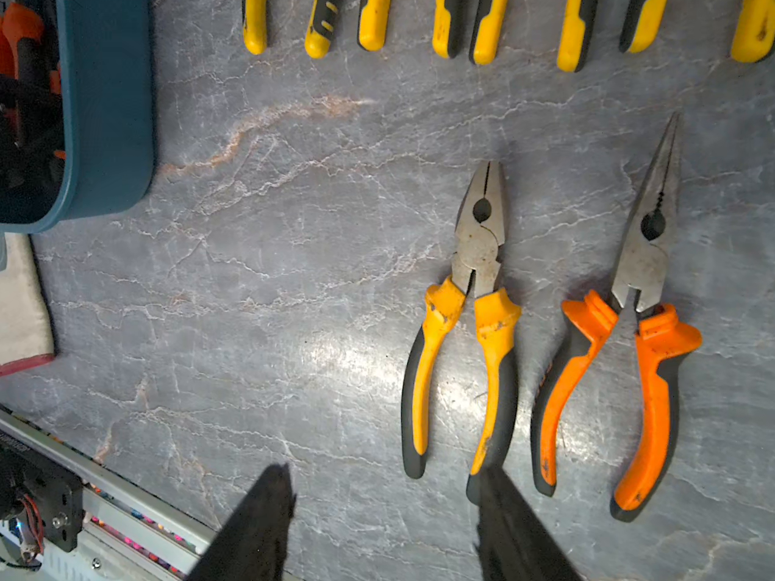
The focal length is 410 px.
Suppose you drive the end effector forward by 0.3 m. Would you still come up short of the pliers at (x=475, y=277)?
Nope
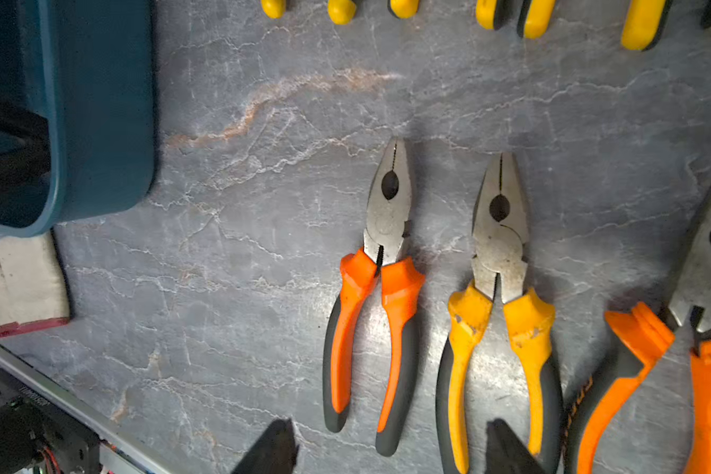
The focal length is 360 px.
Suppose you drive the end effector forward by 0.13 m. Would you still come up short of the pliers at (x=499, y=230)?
Nope
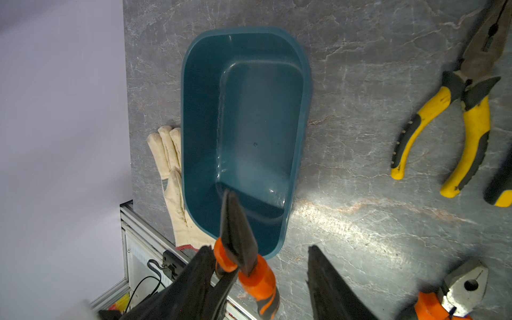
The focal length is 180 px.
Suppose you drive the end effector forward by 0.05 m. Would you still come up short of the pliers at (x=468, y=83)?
Yep
